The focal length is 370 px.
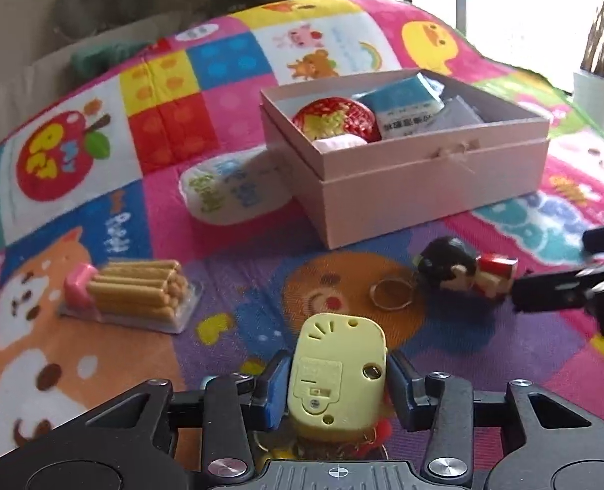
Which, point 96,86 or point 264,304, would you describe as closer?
point 264,304

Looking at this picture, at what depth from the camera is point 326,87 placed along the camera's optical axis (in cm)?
37.2

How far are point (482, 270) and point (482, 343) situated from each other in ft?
0.126

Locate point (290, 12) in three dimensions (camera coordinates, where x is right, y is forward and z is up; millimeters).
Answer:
(-27, 523, 379)

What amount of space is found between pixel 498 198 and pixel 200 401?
265 mm

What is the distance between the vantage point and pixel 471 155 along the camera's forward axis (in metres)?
0.234

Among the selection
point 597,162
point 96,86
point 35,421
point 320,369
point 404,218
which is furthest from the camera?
point 96,86

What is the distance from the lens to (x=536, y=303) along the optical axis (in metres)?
0.151

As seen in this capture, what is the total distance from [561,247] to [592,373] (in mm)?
107

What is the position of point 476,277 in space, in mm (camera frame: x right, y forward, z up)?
(92, 183, -17)

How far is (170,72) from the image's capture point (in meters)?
0.441

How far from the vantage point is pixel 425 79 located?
0.302 metres

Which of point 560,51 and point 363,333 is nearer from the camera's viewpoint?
point 363,333

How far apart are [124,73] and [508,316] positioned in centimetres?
52.8

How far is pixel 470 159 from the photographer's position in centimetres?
23.5

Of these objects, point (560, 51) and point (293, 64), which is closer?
point (293, 64)

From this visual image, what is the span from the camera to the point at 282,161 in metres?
0.318

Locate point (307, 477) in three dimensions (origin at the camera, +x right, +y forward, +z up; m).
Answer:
(0.000, 0.057, -0.041)

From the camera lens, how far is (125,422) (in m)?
0.076

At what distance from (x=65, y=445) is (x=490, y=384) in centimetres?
17.0

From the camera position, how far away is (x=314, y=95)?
1.221ft

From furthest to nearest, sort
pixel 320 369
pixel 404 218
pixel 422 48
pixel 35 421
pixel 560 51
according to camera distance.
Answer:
1. pixel 560 51
2. pixel 422 48
3. pixel 404 218
4. pixel 35 421
5. pixel 320 369

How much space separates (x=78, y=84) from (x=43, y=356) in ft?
3.126
